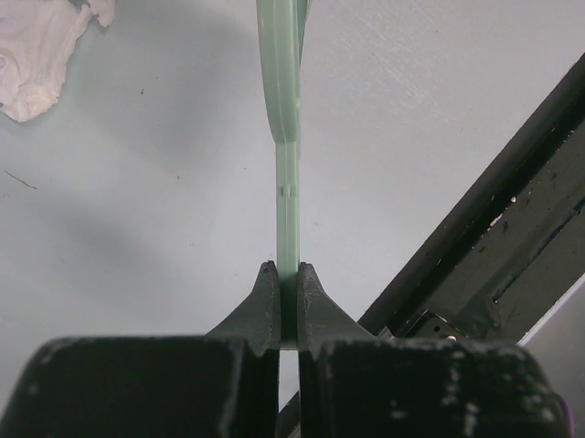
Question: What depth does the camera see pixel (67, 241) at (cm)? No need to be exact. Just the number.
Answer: 30

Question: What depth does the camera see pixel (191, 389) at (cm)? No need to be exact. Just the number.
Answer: 3

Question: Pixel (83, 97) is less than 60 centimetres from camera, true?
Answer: yes

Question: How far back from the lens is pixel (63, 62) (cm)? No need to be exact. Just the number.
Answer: 25

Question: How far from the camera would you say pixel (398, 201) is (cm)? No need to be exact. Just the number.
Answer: 32

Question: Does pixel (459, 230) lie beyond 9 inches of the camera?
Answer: yes

